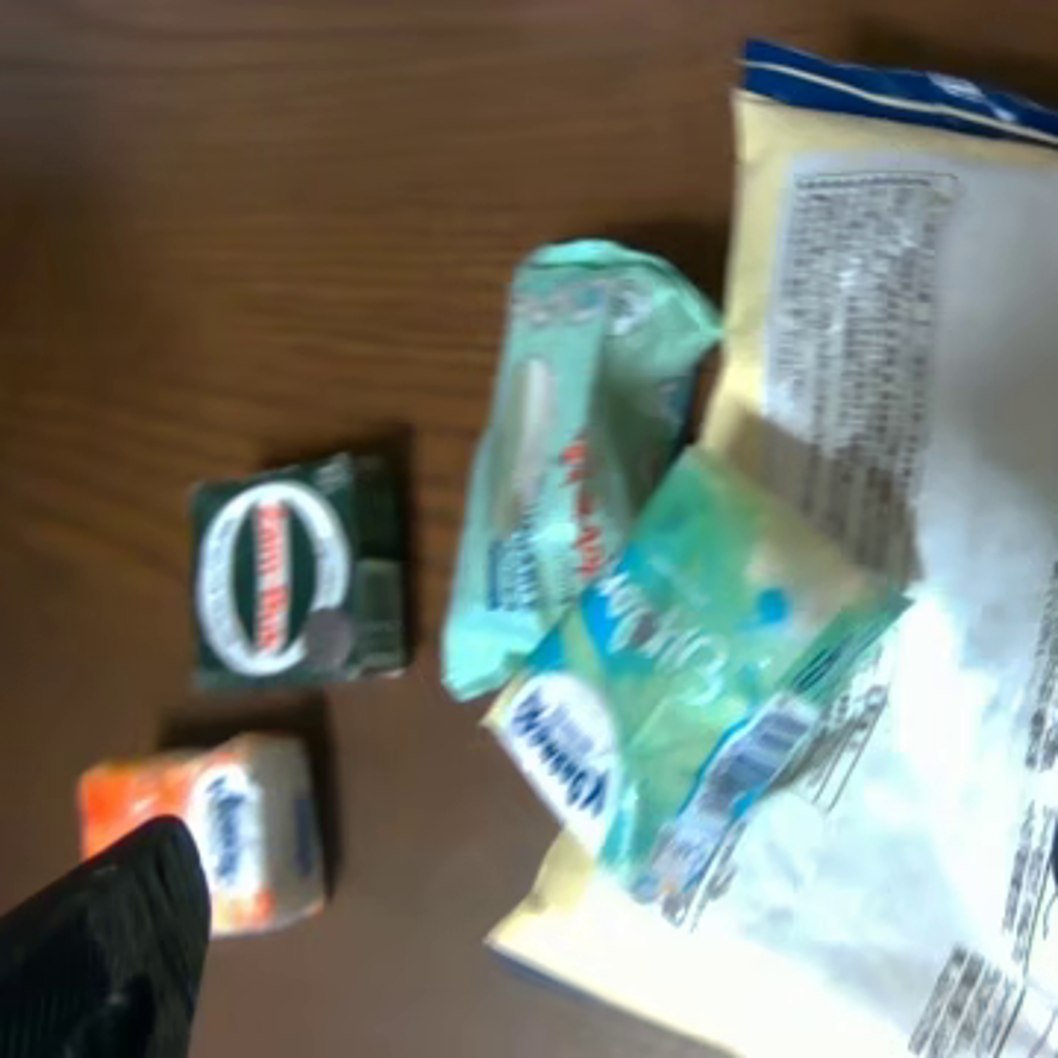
From the viewpoint of this photo, the packet near 659,709 is 171 millimeters away.
Width-wise, the packet near 659,709 comes in at 50 millimeters.
Along its longest axis, the packet near 659,709 measures 72 millimeters.
